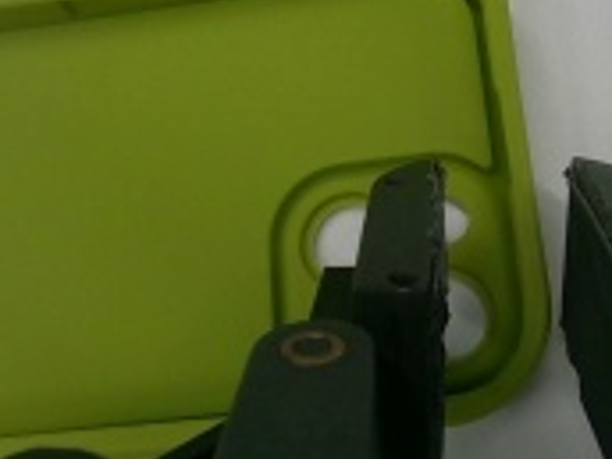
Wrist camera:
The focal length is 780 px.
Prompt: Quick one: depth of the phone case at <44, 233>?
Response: 13.8 cm

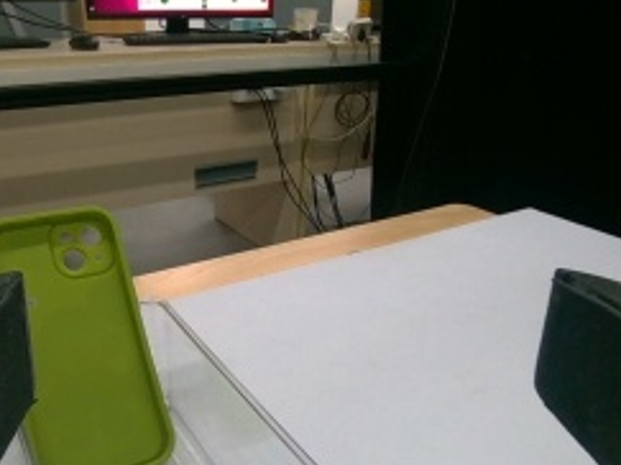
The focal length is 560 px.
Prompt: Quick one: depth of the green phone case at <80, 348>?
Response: 28.9 cm

